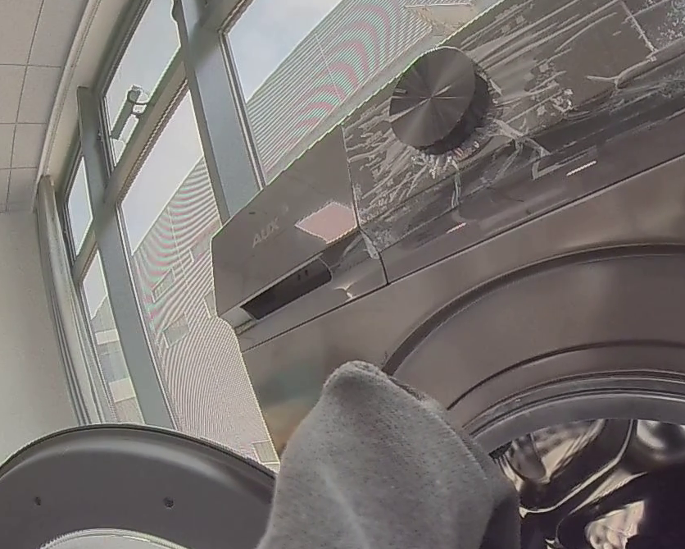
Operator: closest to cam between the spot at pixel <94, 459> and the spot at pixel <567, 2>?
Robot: The spot at pixel <567, 2>.
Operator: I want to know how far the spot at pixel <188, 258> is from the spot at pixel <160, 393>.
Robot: Somewhere around 0.94m.
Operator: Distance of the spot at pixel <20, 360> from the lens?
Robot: About 3.02m.
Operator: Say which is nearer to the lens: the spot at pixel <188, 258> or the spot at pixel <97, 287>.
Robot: It looks like the spot at pixel <188, 258> is nearer.
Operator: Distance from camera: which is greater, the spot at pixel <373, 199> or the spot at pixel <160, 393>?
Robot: It's the spot at pixel <160, 393>.
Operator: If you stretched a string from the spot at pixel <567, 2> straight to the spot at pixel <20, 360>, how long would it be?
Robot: Somewhere around 4.03m.
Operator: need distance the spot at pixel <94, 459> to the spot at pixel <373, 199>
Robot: roughly 0.28m
